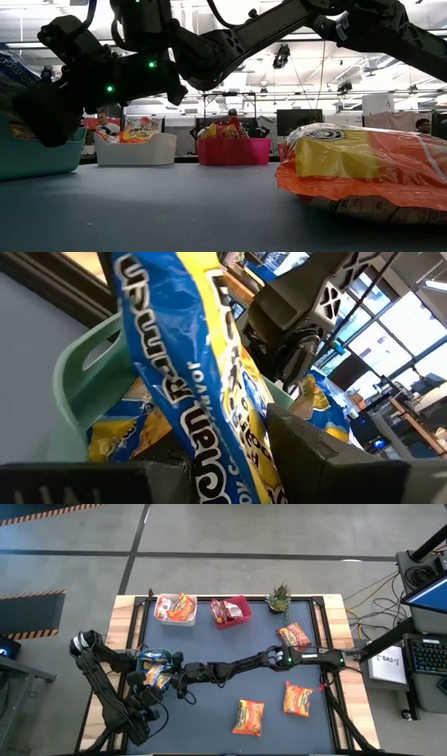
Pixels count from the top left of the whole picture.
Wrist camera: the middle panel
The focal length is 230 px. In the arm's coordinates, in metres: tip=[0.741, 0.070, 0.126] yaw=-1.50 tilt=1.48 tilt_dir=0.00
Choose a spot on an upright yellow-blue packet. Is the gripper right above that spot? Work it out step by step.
Upright yellow-blue packet: pixel (189, 385)
Where the gripper would land: (243, 416)
Error right in the picture ~ -0.036 m
Error up in the picture ~ -0.032 m (as if seen from straight overhead; perspective puts the point's pixel above the landing spot)
Picture right, in the arm's axes = (cos(yaw), sin(yaw)) = (cos(-1.50), sin(-1.50)) = (0.071, -0.997)
Picture up, in the arm's axes = (-sin(yaw), cos(yaw)) = (0.997, 0.071)
Move = error right * picture right + error up * picture up = -0.036 * (0.071, -0.997) + (-0.032) * (0.997, 0.071) = (-0.034, 0.034) m
Target = tip + move = (0.741, 0.070) + (-0.034, 0.034) = (0.707, 0.104) m
Length of the move = sqrt((-0.034)**2 + 0.034**2) = 0.048 m
Lined up (within 0.02 m)? 0.048 >= 0.02, so no
